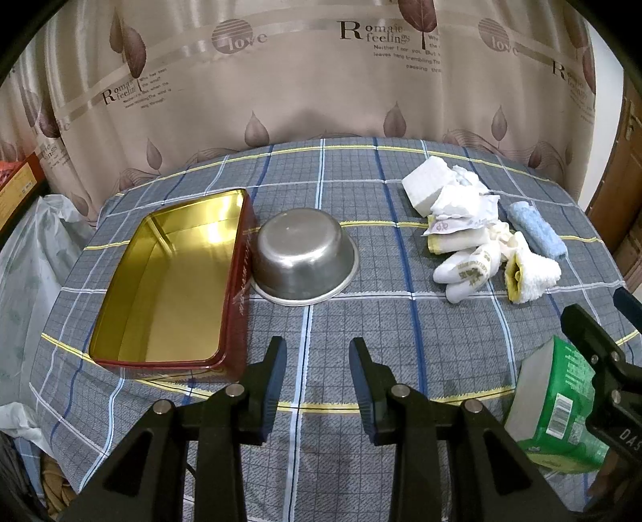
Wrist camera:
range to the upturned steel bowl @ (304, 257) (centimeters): 23.3
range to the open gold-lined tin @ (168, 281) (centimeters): 28.1
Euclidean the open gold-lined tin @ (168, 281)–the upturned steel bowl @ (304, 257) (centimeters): 19.0
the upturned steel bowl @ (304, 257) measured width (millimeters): 117
